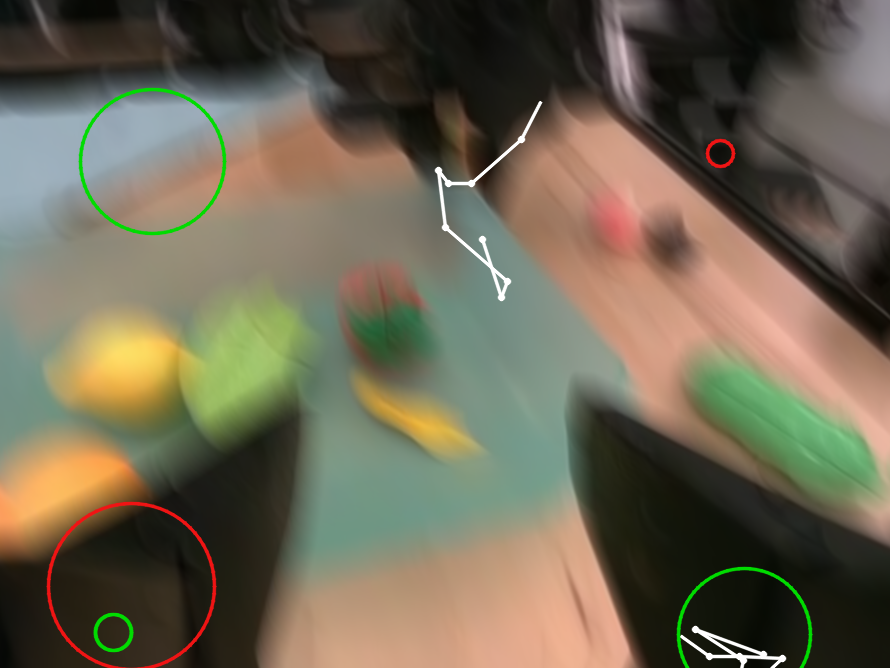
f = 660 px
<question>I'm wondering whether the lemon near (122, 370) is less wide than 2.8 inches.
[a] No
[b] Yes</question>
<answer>b</answer>
